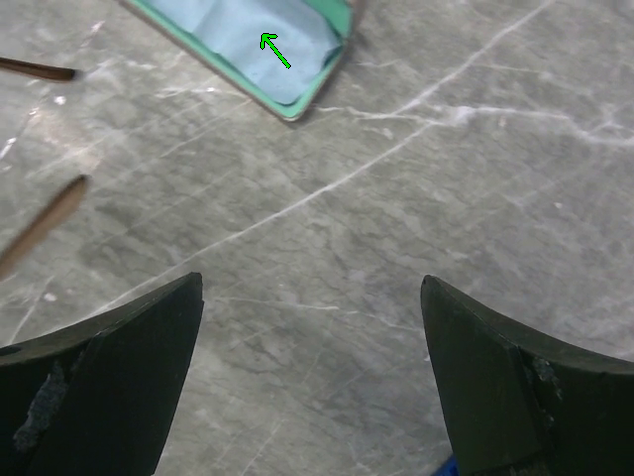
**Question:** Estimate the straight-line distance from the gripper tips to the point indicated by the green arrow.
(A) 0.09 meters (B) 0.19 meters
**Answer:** (B)

